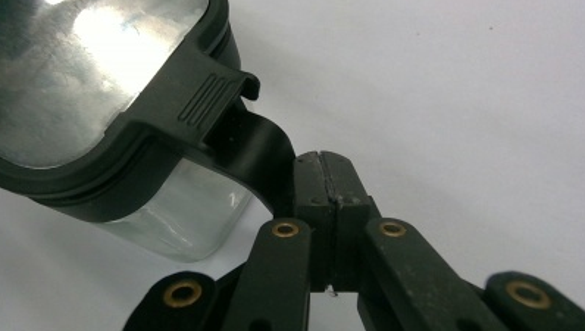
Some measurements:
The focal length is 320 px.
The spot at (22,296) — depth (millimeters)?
Roughly 148mm from the viewpoint.

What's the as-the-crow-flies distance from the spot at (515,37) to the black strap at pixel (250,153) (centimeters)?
roughly 18.5cm

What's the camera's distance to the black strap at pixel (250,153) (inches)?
Approximately 3.3in.

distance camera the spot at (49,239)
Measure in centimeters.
Approximately 15.9cm.

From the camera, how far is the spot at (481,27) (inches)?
Somewhere near 7.4in.

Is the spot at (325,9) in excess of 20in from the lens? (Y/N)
N

